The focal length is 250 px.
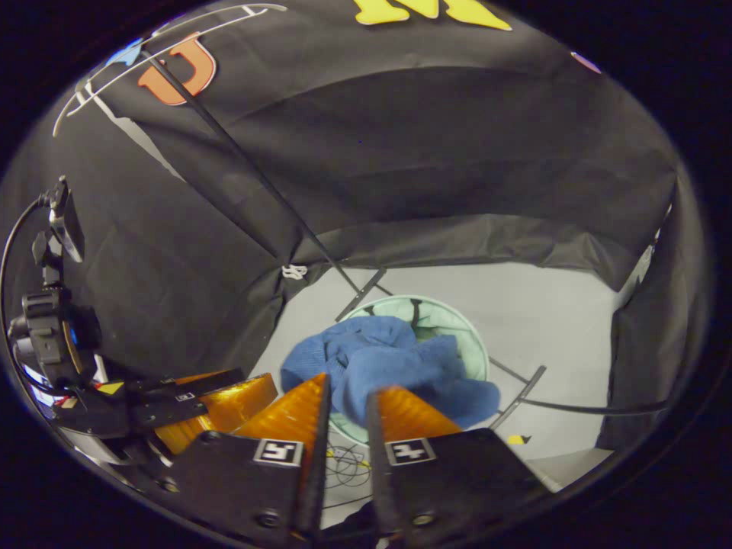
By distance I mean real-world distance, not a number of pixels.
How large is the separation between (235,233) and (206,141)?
1.543 feet

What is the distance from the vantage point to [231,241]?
34.57 inches

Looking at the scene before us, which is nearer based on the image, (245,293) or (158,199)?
(158,199)

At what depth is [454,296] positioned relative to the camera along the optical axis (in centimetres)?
85.0

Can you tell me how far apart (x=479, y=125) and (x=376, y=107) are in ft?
0.753

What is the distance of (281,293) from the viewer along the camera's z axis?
1.149 meters

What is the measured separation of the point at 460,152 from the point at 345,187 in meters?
0.321

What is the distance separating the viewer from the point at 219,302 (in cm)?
96.6

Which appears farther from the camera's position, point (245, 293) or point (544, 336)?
point (245, 293)

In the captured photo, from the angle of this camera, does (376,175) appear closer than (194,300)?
Yes

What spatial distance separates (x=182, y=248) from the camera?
0.785 m

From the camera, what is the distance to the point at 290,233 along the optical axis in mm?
926

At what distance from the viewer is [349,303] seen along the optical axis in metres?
1.076

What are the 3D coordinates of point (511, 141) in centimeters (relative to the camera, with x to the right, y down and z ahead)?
(34.8, -35.3, 41.8)

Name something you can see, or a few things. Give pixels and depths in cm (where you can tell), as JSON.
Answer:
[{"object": "blue garment", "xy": [390, 358]}, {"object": "thin white hanger", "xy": [177, 38]}, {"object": "hamper", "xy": [463, 328], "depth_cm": 42.0}]

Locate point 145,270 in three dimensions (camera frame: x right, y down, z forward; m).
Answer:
(-0.851, -0.027, 0.664)

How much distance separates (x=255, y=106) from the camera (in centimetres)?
37.5

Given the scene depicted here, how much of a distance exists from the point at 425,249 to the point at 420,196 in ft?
0.882
